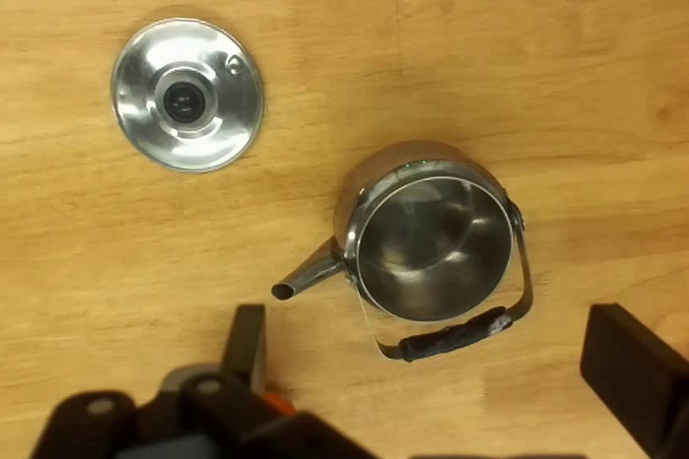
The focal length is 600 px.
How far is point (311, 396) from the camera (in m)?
0.490
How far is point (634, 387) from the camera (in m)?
0.137
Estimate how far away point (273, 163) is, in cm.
40.9
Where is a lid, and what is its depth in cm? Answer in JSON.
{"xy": [185, 76], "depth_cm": 36.6}
